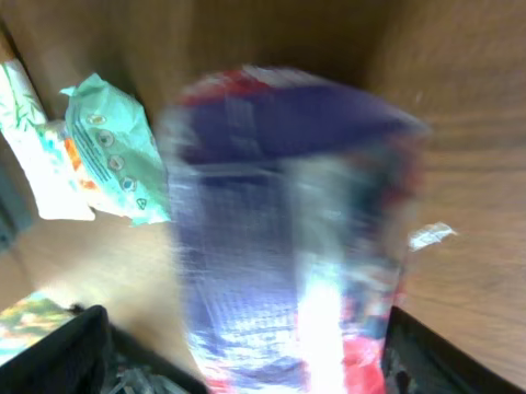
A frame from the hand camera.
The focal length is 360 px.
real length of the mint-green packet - 11.3 cm
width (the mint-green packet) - 5.4 cm
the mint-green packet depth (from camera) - 23.8 cm
